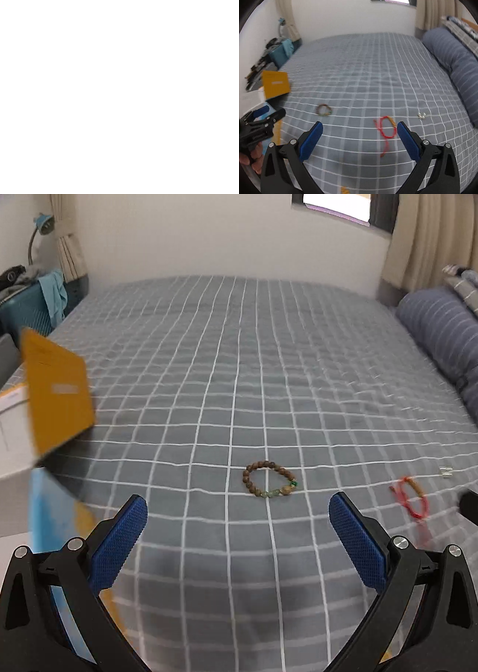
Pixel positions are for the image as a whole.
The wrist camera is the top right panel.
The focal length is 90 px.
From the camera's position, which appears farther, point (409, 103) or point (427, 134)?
point (409, 103)

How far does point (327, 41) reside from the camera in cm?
79.4

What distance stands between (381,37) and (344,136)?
2.820 feet

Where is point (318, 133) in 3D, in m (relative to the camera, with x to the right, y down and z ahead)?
(-0.050, 0.043, 0.095)

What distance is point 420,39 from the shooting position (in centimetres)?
68.8

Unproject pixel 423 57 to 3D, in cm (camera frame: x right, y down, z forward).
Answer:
(48.4, -31.2, 54.2)

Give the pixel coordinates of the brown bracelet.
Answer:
(324, 110)

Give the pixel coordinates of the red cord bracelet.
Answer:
(387, 126)

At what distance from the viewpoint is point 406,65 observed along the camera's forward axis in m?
0.472

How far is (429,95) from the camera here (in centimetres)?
31.8

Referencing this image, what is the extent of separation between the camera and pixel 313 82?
1.420 feet

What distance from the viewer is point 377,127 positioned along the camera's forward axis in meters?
0.255

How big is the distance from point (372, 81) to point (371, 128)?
220mm

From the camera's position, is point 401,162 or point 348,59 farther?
point 348,59

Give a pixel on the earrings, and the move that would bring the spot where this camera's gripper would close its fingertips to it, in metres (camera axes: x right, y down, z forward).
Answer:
(421, 115), offset (0.207, 0.027, 0.130)

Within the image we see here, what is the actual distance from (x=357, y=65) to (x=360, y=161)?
460mm

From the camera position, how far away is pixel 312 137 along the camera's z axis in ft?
0.263

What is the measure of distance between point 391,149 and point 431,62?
652 millimetres

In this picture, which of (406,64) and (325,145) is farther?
(406,64)

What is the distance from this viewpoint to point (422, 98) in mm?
311
